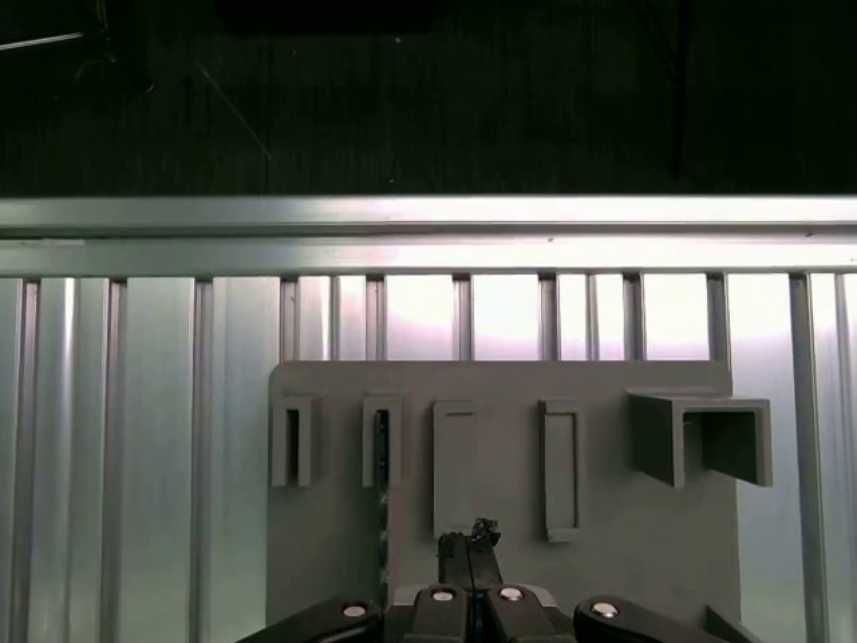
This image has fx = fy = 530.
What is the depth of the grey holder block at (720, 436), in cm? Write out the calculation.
Physical span ≈ 5.2 cm
Endpoints: (632, 438), (769, 436)
Span in pixels = sqrt((769 - 632)^2 + (438 - 436)^2) = 137 px
Depth = focal length * physical span / span in pixels = 530 * 5.2 / 137 = 20.1 cm
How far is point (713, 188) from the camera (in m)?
1.081
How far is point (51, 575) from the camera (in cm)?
23.2
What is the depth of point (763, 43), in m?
1.110
